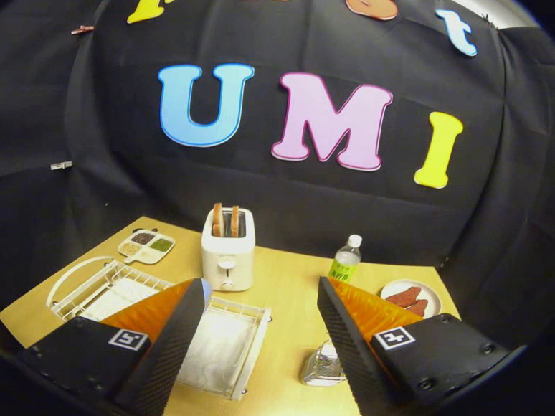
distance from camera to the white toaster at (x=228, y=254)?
about 46.3 centimeters
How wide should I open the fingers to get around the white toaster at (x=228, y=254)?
about 11.2 centimeters
